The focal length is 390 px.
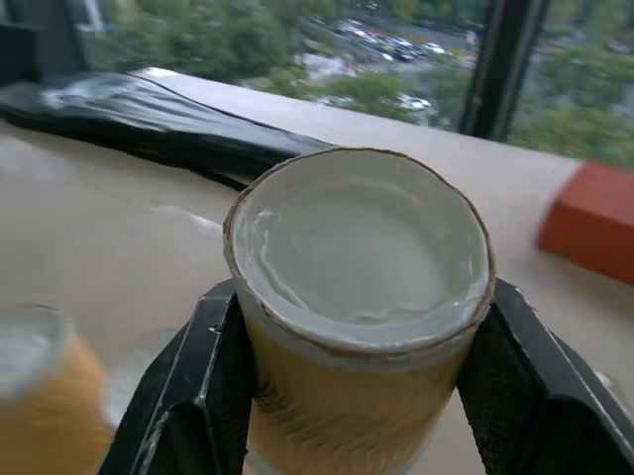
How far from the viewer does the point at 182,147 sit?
45.4 centimetres

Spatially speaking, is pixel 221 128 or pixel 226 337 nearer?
pixel 226 337

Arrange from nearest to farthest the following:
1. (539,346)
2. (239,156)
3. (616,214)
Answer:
1. (539,346)
2. (616,214)
3. (239,156)

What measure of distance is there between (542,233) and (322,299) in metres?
0.34

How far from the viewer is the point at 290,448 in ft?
0.27

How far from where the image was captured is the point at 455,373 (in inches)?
2.92

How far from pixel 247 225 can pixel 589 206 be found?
12.89 inches

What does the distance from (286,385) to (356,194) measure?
4.0 centimetres

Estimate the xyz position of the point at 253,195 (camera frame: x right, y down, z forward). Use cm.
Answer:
(-1.2, -0.9, 7.8)

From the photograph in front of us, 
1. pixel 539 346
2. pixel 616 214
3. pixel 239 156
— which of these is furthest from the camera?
pixel 239 156

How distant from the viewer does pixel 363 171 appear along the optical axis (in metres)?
0.08

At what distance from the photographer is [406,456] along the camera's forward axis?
0.283ft

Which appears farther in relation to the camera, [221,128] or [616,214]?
[221,128]

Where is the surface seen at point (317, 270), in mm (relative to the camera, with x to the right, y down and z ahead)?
(1, 6, 73)

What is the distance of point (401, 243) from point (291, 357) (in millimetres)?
31

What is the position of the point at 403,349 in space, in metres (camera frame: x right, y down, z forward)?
(0.014, 0.017, 0.060)

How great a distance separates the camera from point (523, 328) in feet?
0.22

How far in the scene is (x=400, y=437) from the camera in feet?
0.26

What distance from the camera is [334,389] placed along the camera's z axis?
0.217 ft

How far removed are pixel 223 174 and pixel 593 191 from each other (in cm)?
35.9

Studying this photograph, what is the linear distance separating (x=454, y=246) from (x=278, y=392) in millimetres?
43

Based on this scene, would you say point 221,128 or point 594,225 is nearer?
point 594,225

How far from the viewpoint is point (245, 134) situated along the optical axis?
473 mm
